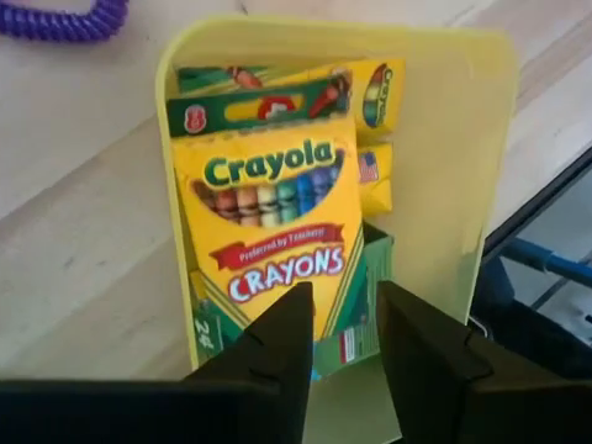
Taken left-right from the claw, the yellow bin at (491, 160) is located 0.06 m right.
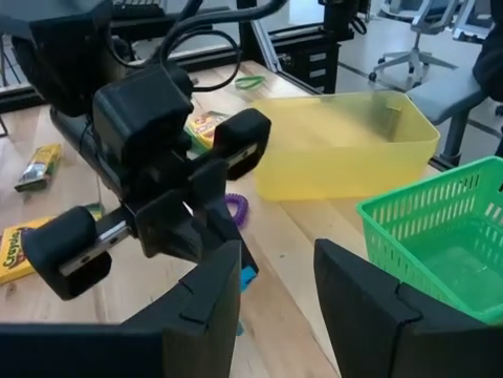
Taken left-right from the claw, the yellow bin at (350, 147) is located 0.08 m right.
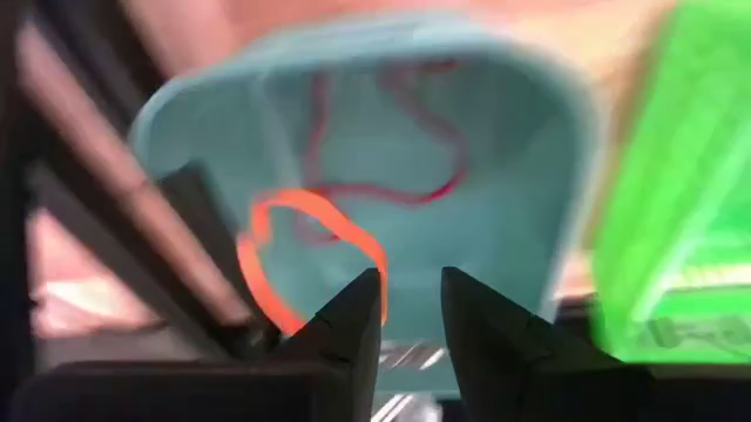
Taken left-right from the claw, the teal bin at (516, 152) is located 0.04 m right.
